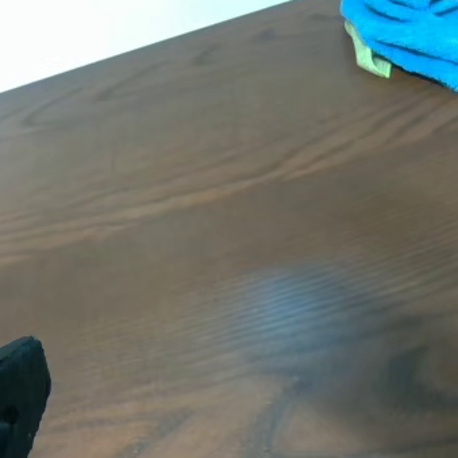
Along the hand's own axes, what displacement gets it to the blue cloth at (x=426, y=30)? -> right: 0.167 m / up: 0.057 m / forward: 0.393 m
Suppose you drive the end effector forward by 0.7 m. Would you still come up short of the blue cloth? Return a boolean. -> false
